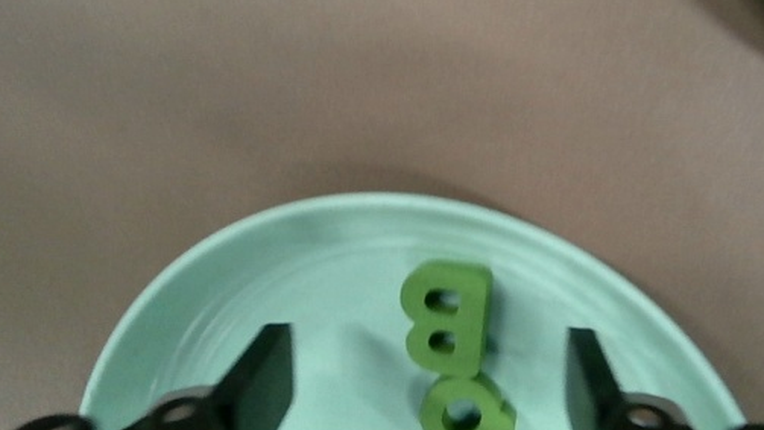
gripper lateral delta to the green plate at 340,272 = 0.026 meters left
hand-cam up/down offset from the gripper axis to the green plate at 340,272 = 0.025 meters up
camera range to the green plate at 340,272 = 0.168 meters
